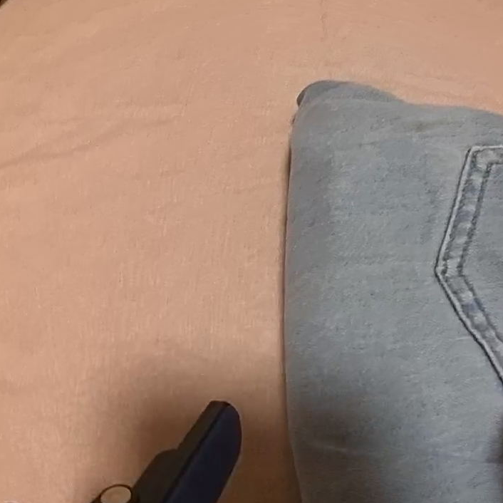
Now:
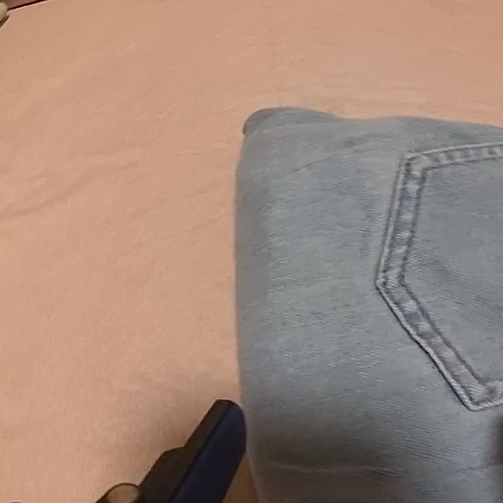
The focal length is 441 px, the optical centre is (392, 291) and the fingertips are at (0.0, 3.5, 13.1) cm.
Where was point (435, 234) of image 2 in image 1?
[495, 228]
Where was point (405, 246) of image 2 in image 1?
[465, 237]
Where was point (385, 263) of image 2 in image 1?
[446, 252]
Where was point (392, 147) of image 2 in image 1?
[459, 136]
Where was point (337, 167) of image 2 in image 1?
[404, 148]
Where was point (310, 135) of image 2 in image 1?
[377, 113]
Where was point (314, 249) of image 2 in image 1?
[377, 227]
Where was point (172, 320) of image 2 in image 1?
[206, 285]
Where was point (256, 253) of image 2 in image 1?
[315, 225]
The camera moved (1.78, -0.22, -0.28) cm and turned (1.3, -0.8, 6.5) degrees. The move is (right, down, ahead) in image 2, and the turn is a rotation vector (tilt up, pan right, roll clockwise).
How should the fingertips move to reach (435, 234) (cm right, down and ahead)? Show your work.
In image 1: (495, 228)
Lens distortion: small
Without the rotation = (495, 228) rotated by (-1.3, 0.8, -6.5) degrees = (494, 226)
Parallax in x = 494 - 435 = 59 px
Pixels from centre = 494 - 392 = 102 px
Depth = (focal length · move right - pixels from centre · move ahead) / parallax = (441 · 1.78 - 102 · (-0.28)) / 59 = (784.98 - (-28.56)) / 59 = 813.54 / 59 = 13.8 cm
Right of the camera = (x - centre x) · depth / focal length = (435 - 392) · 13.8 / 441 = 1.3 cm
Down from the camera = (y - centre y) · depth / focal length = (234 - 291) · 13.8 / 441 = -1.8 cm
Offset = (right, down, depth) - fingertips = (1.3, -1.8, 13.8) - (0.0, 3.5, 13.1) = (1.3, -5.3, 0.7) cm
Between the fingers? no
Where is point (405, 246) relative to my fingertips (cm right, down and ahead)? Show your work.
In image 1: (465, 237)
Lens distortion: small
Without the rotation = (465, 237) rotated by (-1.3, 0.8, -6.5) degrees = (465, 239)
Parallax in x = 465 - 405 = 60 px
Pixels from centre = 465 - 392 = 73 px
Depth = (focal length · move right - pixels from centre · move ahead) / parallax = (441 · 1.78 - 73 · (-0.28)) / 60 = (784.98 - (-20.44)) / 60 = 805.42 / 60 = 13.4 cm
Right of the camera = (x - centre x) · depth / focal length = (405 - 392) · 13.4 / 441 = 0.4 cm
Down from the camera = (y - centre y) · depth / focal length = (246 - 291) · 13.4 / 441 = -1.4 cm
Offset = (right, down, depth) - fingertips = (0.4, -1.4, 13.4) - (0.0, 3.5, 13.1) = (0.4, -4.9, 0.3) cm
Between the fingers? no
